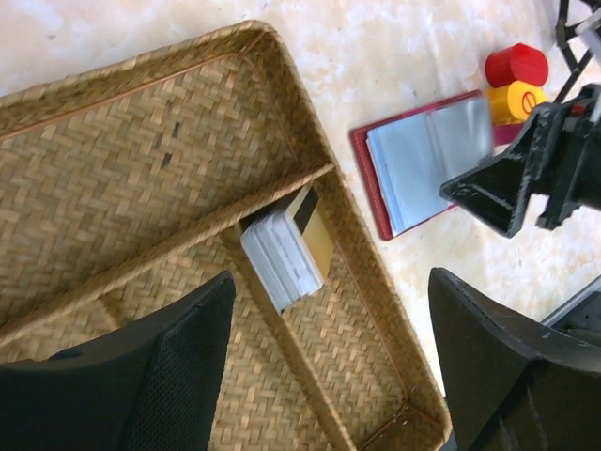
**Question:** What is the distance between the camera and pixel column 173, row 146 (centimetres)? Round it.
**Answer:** 29cm.

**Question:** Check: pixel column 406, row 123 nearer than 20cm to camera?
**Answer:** nope

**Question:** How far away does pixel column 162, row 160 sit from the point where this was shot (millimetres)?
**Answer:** 288mm from the camera.

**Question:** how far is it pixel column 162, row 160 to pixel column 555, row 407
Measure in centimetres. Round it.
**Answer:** Around 27cm.

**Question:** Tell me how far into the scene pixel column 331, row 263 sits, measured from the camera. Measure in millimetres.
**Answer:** About 345mm.

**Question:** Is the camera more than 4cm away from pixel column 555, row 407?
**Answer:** yep

